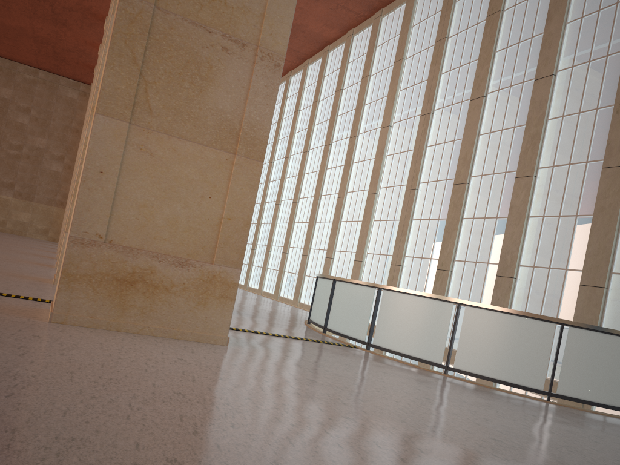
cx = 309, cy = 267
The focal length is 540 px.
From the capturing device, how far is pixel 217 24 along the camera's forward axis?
963 centimetres

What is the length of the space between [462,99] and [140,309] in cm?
1783

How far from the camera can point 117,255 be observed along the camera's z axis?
360 inches

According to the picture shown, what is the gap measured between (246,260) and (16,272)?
27834mm

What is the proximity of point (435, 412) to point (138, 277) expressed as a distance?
5.40 meters

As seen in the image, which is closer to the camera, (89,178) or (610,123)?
(89,178)

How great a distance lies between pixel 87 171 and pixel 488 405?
7864 millimetres

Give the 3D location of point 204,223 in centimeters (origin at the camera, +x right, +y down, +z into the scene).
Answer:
(-193, -81, 976)

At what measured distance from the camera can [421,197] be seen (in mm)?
23750

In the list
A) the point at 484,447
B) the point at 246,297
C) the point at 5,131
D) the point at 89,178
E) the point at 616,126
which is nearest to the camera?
the point at 484,447

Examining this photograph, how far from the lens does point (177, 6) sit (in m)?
9.32

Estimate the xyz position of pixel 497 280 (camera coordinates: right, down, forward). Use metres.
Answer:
(6.50, 0.45, 18.58)

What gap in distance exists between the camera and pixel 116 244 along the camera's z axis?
9.15 metres

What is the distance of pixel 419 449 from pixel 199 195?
19.9ft

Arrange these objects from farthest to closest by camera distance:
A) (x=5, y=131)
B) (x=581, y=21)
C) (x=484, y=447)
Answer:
(x=5, y=131)
(x=581, y=21)
(x=484, y=447)

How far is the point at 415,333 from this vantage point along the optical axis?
510 inches

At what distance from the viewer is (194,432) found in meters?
4.76

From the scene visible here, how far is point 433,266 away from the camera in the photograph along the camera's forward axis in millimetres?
22044

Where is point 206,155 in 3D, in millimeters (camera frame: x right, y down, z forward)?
(-1880, -2033, 9698)

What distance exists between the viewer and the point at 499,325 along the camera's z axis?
38.6ft

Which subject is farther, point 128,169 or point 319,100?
point 319,100

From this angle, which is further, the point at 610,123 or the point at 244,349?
the point at 610,123

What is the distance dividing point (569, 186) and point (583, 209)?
102cm
